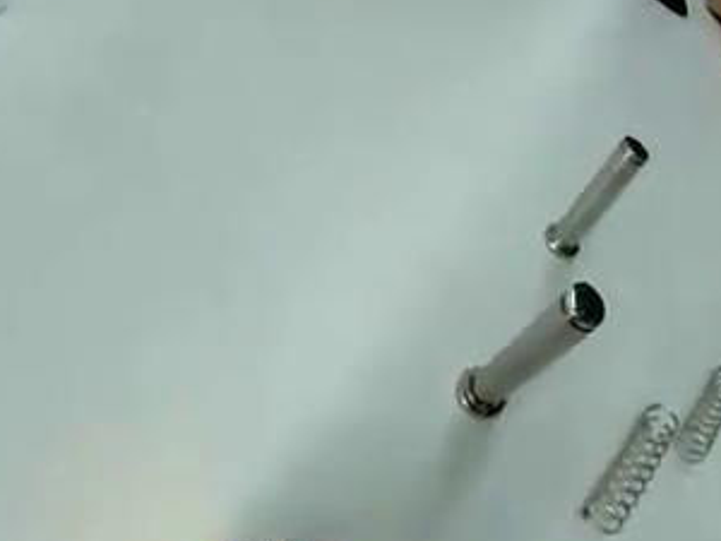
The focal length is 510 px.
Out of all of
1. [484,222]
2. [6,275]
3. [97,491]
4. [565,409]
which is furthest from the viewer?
[484,222]

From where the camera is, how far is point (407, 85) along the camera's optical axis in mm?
241

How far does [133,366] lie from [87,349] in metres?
0.01

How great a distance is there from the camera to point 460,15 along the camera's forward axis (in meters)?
0.31

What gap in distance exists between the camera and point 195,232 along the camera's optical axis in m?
0.16

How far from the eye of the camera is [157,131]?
187 millimetres

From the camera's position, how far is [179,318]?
0.473 ft

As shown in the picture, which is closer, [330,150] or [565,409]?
[565,409]

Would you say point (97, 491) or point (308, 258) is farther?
point (308, 258)

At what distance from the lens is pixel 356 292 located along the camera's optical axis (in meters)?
0.17

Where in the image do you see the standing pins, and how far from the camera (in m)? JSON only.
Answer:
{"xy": [532, 349], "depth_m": 0.121}

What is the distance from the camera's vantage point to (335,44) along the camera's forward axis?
9.83 inches

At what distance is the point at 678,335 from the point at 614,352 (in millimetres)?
49

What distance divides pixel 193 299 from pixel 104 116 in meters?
0.10

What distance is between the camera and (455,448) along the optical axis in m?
0.14

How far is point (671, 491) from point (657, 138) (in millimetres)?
234

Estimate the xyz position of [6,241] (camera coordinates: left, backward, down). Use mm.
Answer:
(119, -143, -13)

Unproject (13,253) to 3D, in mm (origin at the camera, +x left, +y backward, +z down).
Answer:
(114, -142, -9)
